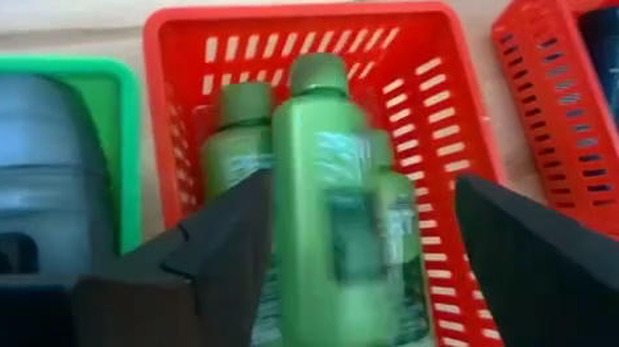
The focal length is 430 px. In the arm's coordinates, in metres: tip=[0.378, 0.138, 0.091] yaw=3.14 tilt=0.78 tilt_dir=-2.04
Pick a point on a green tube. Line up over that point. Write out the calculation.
Green tube: pixel (324, 216)
Where the gripper would land: (315, 204)
Offset right in the picture ≈ 0.003 m
Offset up in the picture ≈ -0.004 m
Picture right, in the arm's axes = (cos(yaw), sin(yaw)) = (cos(3.14), sin(3.14)) = (-1.000, 0.002)
Picture up, in the arm's axes = (-sin(yaw), cos(yaw)) = (-0.002, -1.000)
Move = offset right · picture right + offset up · picture up = 0.003 · (-1.000, 0.002) + (-0.004) · (-0.002, -1.000) = (-0.003, 0.004) m
Target = tip + move = (0.378, 0.138) + (-0.003, 0.004) = (0.375, 0.142) m
Length of the move = √((-0.003)² + 0.004²) = 0.005 m
Lined up to begin with (within 0.02 m)? 0.005 < 0.02, so yes
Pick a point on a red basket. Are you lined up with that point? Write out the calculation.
Red basket: pixel (298, 45)
Where the gripper would land: (315, 204)
Offset right in the picture ≈ -0.007 m
Offset up in the picture ≈ 0.058 m
Picture right, in the arm's axes = (cos(yaw), sin(yaw)) = (cos(3.14), sin(3.14)) = (-1.000, 0.002)
Picture up, in the arm's axes = (-sin(yaw), cos(yaw)) = (-0.002, -1.000)
Move = offset right · picture right + offset up · picture up = -0.007 · (-1.000, 0.002) + 0.058 · (-0.002, -1.000) = (0.007, -0.058) m
Target = tip + move = (0.378, 0.138) + (0.007, -0.058) = (0.385, 0.080) m
Length of the move = √(0.007² + (-0.058)²) = 0.058 m
Lined up (within 0.02 m)? 0.058 ≥ 0.02, so no
